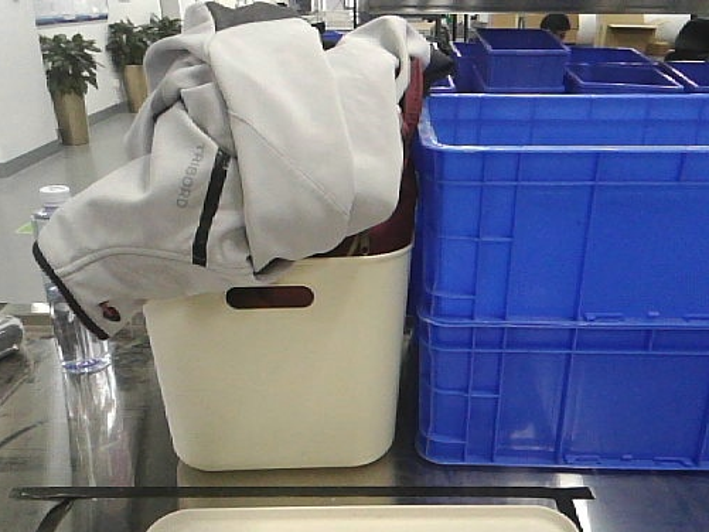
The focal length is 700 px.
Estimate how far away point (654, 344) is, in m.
0.654
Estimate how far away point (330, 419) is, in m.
0.672
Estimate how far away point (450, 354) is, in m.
0.660
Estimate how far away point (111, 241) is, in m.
0.503
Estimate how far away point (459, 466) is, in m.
0.702
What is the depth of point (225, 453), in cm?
68.3
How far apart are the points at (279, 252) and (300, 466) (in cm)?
26.6
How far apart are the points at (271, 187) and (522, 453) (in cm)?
37.8
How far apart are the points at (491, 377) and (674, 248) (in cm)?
19.9
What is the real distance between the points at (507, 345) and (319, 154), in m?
0.258
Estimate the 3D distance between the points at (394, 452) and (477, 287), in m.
0.206
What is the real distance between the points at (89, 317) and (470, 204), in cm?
32.0
